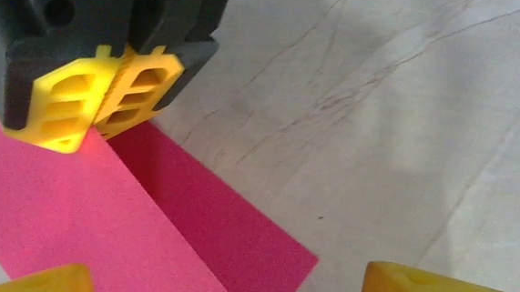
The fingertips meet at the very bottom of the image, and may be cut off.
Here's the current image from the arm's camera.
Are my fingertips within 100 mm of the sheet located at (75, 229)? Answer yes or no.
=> yes
